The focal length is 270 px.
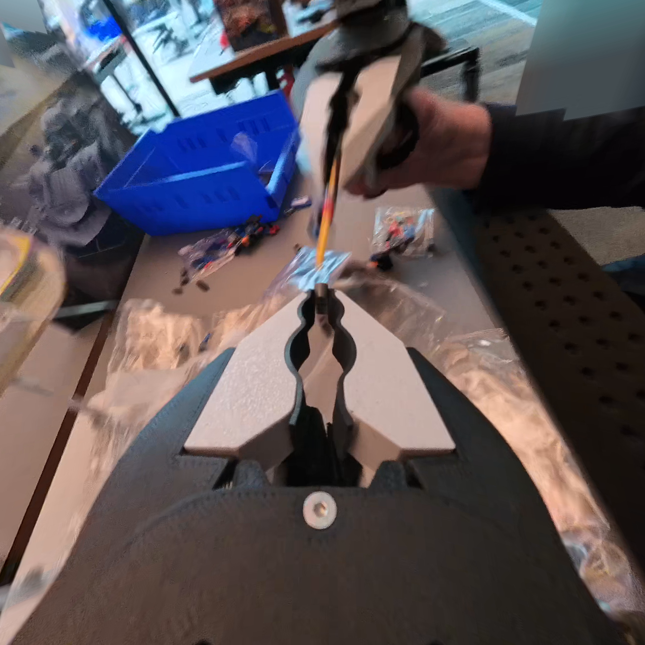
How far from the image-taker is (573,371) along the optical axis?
0.210m

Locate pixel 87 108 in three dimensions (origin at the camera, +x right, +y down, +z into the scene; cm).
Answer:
(-39.7, -36.2, 45.8)

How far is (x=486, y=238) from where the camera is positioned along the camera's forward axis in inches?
11.57

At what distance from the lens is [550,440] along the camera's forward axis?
18.5 centimetres

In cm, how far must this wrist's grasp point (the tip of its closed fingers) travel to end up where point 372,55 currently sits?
16.9

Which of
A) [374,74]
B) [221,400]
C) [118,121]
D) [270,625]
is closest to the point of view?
[270,625]

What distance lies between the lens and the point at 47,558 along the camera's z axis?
25.4 centimetres

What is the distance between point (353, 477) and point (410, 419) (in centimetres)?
17.7

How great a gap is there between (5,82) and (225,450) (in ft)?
1.905

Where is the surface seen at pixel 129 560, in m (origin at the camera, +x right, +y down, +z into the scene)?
(-0.031, 0.038, 0.043)

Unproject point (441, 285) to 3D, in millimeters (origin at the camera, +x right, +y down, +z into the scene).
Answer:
(133, -42, 302)

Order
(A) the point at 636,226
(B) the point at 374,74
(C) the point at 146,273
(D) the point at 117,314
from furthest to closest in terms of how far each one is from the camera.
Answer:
1. (A) the point at 636,226
2. (C) the point at 146,273
3. (D) the point at 117,314
4. (B) the point at 374,74

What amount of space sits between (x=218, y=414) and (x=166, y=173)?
2.122ft

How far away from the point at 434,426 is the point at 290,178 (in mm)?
475

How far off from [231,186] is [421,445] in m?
0.414

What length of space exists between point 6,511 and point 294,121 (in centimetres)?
66.0

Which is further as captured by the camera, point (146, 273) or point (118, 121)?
point (118, 121)

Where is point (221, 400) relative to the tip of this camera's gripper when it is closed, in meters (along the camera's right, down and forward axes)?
(-0.028, 0.037, -0.077)

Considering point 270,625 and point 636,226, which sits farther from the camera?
point 636,226

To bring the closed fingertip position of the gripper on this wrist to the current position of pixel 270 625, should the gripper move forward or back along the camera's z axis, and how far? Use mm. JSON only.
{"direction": "back", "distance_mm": 114}

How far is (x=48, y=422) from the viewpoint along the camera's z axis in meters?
0.343

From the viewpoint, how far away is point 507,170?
0.291m

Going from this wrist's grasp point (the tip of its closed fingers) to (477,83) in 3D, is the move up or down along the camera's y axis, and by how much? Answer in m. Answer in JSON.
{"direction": "up", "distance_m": 0.379}

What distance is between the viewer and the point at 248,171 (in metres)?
0.355

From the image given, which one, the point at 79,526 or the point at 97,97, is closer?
the point at 79,526

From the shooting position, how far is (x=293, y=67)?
4.386 ft

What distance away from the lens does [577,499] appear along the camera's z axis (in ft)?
0.549
